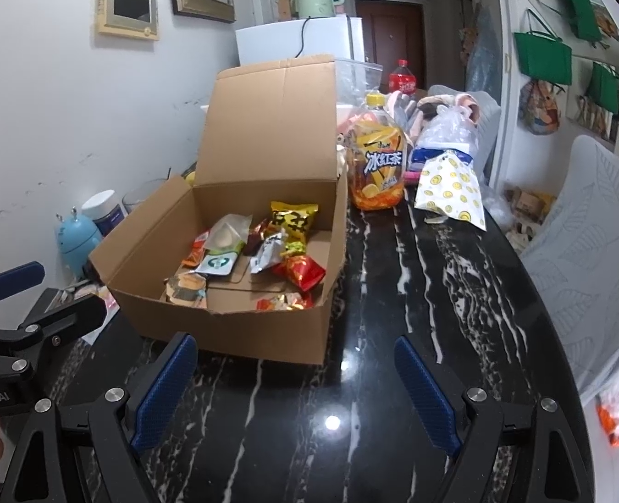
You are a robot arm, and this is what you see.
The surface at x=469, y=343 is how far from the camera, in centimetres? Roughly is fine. 26
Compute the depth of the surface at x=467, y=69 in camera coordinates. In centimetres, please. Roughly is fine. 161
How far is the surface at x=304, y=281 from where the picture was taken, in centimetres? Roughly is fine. 32
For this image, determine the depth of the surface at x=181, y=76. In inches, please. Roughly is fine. 28
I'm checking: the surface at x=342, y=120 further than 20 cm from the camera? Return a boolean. true
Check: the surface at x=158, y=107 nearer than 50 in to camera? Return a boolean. true
